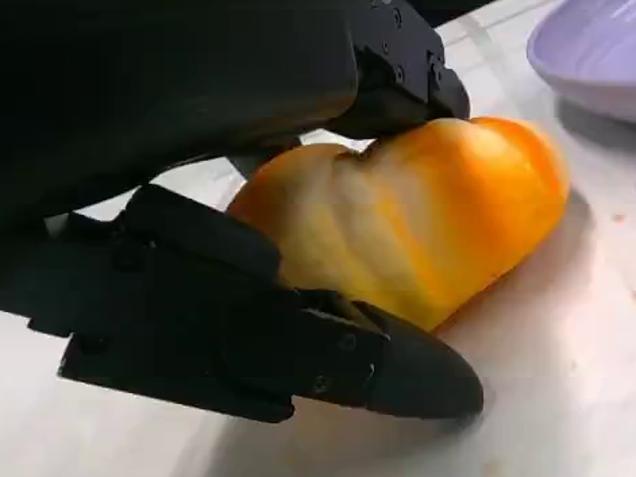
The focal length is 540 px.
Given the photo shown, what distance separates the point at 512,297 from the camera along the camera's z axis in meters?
0.152

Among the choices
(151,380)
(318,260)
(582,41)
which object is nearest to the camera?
(151,380)

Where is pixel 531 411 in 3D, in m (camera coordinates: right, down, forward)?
(0.048, 0.040, 0.116)

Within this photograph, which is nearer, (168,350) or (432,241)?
(168,350)

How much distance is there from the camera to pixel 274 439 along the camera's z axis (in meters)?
0.152

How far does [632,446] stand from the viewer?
9.7 cm

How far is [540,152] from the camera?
0.149 meters

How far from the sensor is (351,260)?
5.23 inches

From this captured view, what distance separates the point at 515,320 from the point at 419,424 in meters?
0.040

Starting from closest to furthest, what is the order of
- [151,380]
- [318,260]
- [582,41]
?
1. [151,380]
2. [318,260]
3. [582,41]

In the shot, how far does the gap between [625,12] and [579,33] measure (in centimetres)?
3.3

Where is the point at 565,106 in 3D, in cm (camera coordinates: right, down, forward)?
(11.8, -6.4, 24.6)

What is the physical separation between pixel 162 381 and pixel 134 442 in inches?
4.57

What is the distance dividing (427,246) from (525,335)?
3.6cm

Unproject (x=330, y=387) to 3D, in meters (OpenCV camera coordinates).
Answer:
(0.002, 0.026, 0.094)

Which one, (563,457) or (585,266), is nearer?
(563,457)

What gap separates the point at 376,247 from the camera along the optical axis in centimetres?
13.3

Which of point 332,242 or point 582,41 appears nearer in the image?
point 332,242

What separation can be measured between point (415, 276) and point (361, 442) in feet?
0.147

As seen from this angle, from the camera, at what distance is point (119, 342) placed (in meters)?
0.084

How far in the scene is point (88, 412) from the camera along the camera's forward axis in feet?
0.721

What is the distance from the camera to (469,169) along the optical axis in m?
0.137

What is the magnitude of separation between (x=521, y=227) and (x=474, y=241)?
1.5 centimetres
